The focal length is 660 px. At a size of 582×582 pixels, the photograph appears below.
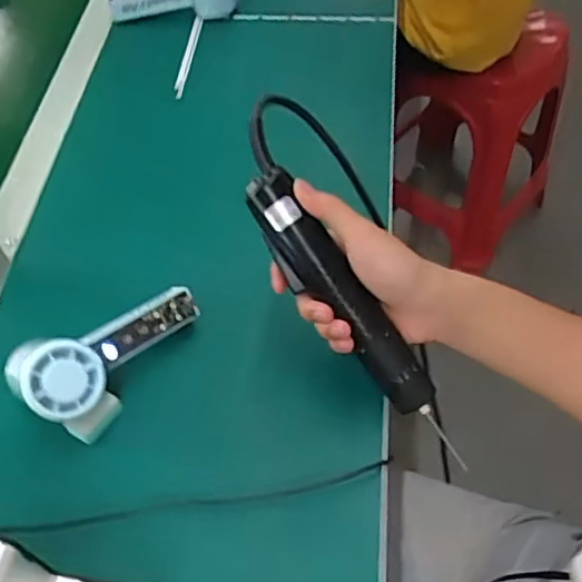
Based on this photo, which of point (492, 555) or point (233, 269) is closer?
point (492, 555)

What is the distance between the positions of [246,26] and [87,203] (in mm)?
331

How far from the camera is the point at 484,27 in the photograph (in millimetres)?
1136

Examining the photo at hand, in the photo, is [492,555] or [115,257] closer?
[492,555]

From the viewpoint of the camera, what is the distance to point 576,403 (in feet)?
1.575

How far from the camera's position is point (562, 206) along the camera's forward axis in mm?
1640

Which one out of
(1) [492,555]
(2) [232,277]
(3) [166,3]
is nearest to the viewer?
(1) [492,555]

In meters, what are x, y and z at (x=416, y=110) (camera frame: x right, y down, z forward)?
(0.304, -0.428, 1.626)

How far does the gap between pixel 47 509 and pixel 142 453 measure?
0.254 ft

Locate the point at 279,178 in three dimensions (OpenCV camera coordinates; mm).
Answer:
(-7, -77, 472)

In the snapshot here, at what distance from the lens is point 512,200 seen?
1.601 m

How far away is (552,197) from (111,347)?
1398 mm

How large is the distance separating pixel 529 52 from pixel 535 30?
0.052m

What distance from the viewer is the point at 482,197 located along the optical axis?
4.895 feet

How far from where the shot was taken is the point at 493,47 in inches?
47.16

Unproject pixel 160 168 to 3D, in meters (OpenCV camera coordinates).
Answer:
(-0.134, -0.124, 0.702)

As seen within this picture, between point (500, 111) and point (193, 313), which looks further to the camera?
point (500, 111)

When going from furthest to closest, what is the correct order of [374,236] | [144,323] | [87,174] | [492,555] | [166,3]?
1. [166,3]
2. [87,174]
3. [492,555]
4. [144,323]
5. [374,236]

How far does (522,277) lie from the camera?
1554mm

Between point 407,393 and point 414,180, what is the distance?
1.367 metres

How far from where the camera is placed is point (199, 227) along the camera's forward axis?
73.4 centimetres

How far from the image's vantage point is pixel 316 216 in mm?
456

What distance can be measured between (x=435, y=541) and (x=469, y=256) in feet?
3.383
